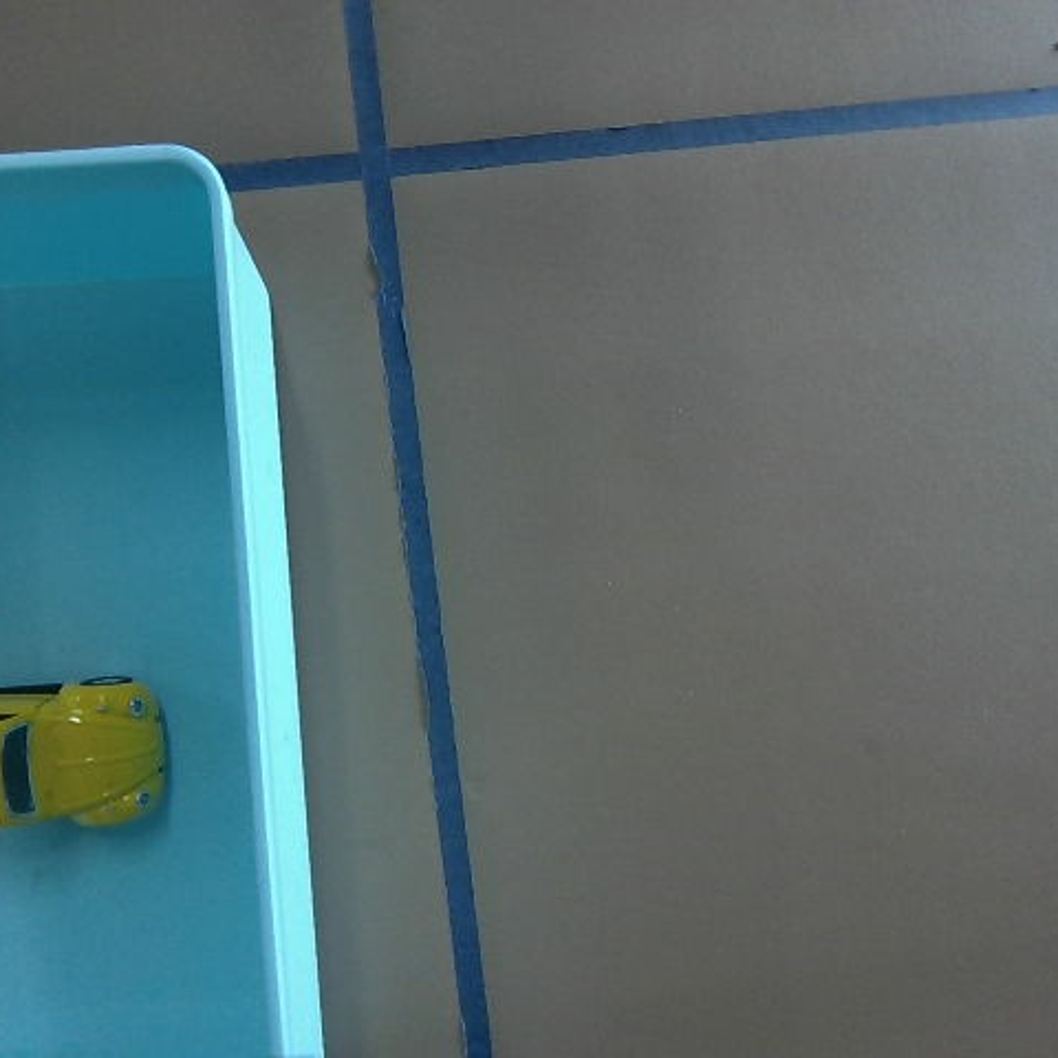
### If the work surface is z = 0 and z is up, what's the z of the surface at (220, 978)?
0.0 cm

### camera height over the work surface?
37.6 cm

